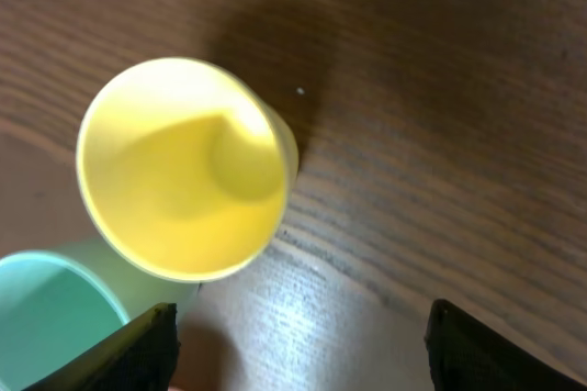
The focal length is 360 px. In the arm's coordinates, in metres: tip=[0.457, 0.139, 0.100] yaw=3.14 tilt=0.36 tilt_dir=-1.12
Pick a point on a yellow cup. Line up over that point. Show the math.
Yellow cup: at (188, 155)
Spot straight below the gripper: (324, 227)
Offset right in the picture: about -0.070 m
Offset up in the picture: about 0.041 m
Picture right, in the arm's axes = (cos(yaw), sin(yaw)) = (cos(3.14), sin(3.14)) = (-1.000, 0.002)
Picture up, in the arm's axes = (-sin(yaw), cos(yaw)) = (-0.002, -1.000)
Move = offset right * picture right + offset up * picture up = -0.070 * (-1.000, 0.002) + 0.041 * (-0.002, -1.000) = (0.070, -0.041) m
Goal = tip + move = (0.457, 0.139) + (0.070, -0.041) = (0.527, 0.098) m
Length of the move = sqrt(0.070^2 + (-0.041)^2) = 0.081 m
Lined up before moving (within 0.02 m)? 0.081 >= 0.02, so no
